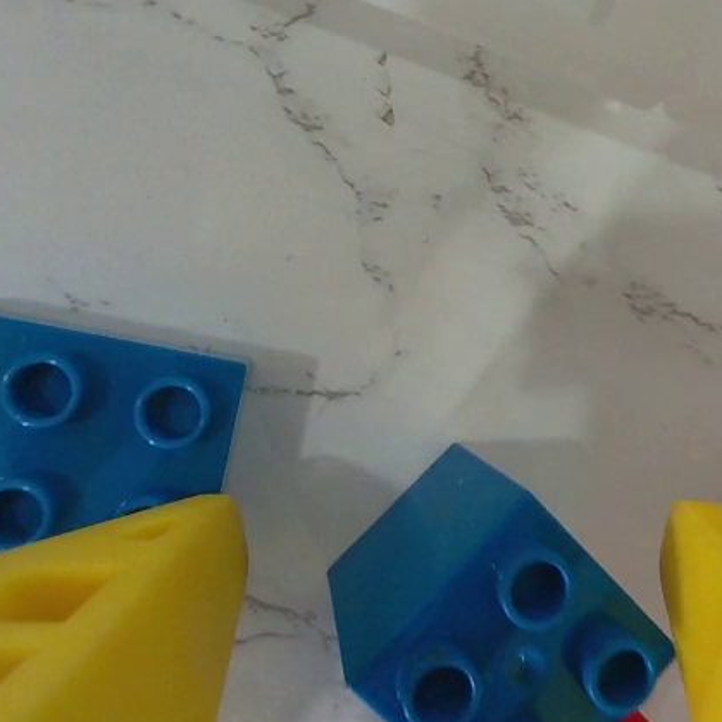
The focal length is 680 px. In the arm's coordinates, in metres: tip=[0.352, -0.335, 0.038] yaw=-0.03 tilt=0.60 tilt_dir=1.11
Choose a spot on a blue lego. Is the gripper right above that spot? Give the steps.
Blue lego: at (481, 626)
Spot straight below the gripper: (454, 533)
Offset right in the picture: about -0.001 m
Offset up in the picture: about -0.007 m
Picture right, in the arm's axes = (cos(yaw), sin(yaw)) = (cos(-0.03), sin(-0.03)) = (1.000, -0.030)
Picture up, in the arm's axes = (-sin(yaw), cos(yaw)) = (0.030, 1.000)
Move = offset right * picture right + offset up * picture up = -0.001 * (1.000, -0.030) + (-0.007) * (0.030, 1.000) = (-0.001, -0.007) m
Goal = tip + move = (0.352, -0.335) + (-0.001, -0.007) = (0.351, -0.342) m
Length of the move = sqrt((-0.001)^2 + (-0.007)^2) = 0.007 m
Lined up (within 0.02 m)? 0.007 < 0.02, so yes
